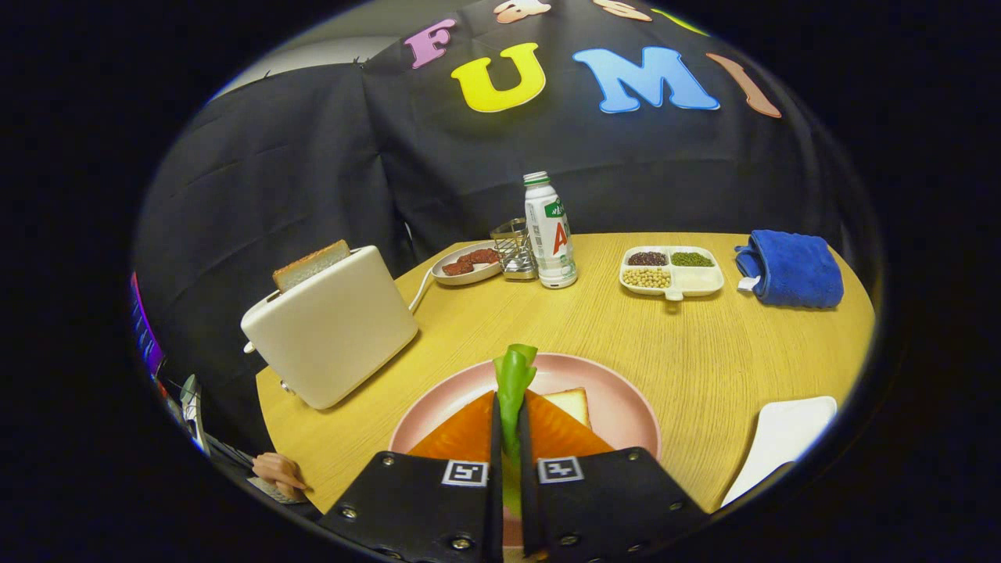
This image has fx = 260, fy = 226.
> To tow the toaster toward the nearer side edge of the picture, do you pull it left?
Yes
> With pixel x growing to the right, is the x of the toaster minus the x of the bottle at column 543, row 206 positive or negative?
Negative
